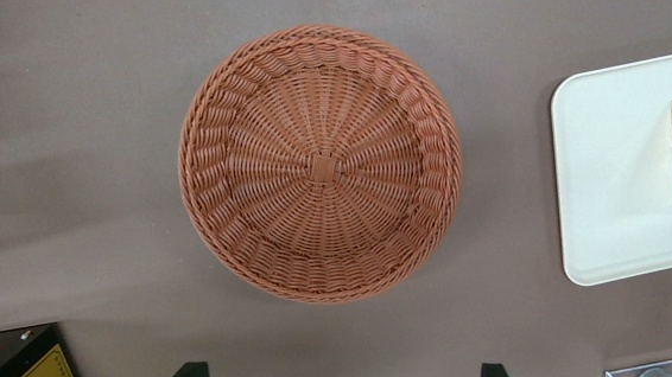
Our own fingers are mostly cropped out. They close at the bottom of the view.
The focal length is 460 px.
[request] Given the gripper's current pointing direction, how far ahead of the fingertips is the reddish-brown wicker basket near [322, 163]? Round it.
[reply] Roughly 37 cm.
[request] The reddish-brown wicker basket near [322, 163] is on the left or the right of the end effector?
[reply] Left, that's it.
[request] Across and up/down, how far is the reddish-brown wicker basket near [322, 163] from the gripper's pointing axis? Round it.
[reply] It's 5 cm to the left and 6 cm up.
